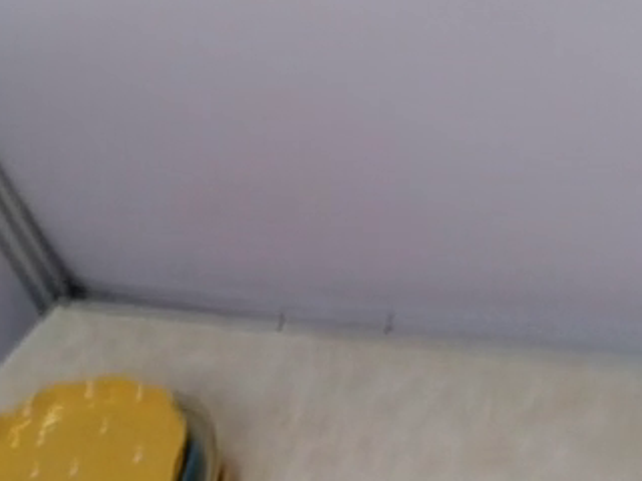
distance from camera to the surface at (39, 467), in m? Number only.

0.696

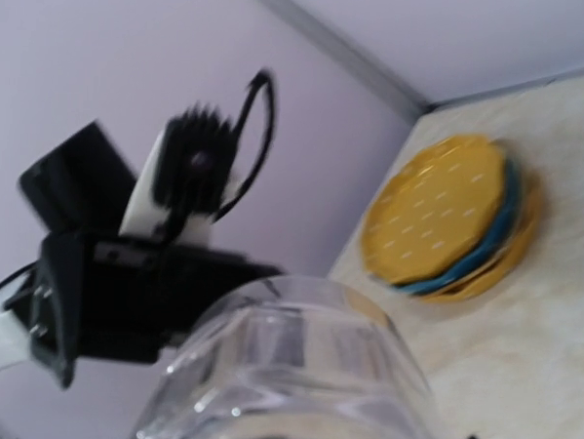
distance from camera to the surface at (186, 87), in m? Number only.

0.750

